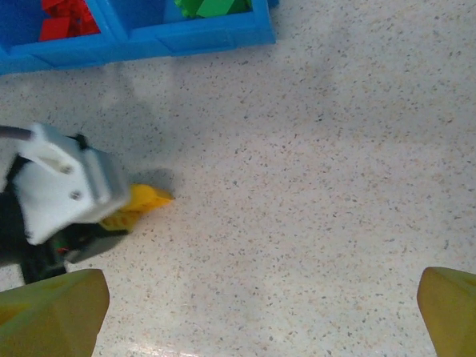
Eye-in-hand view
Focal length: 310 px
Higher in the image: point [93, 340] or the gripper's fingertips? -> the gripper's fingertips
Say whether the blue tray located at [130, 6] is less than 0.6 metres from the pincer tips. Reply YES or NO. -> YES
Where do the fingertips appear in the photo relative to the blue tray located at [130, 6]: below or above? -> below
